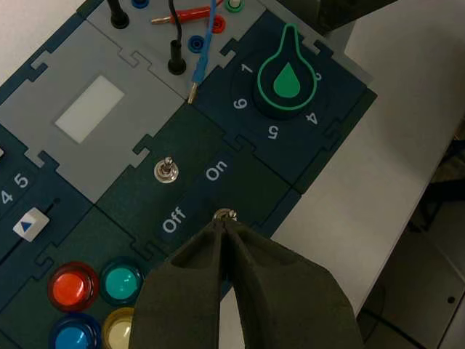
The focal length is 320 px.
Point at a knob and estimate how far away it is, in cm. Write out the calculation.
Position in the image: (286, 78)
Endpoints: (264, 60), (314, 91)
Span in the image = √((314 − 264)² + (91 − 60)²) = 59 px
Physical span ≈ 4.1 cm
Distance = focal length × physical span ÷ span in the image = 320 × 4.1 ÷ 59 = 22.2 cm
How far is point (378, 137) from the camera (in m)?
0.321
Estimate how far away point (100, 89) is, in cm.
23.4
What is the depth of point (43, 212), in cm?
22.0
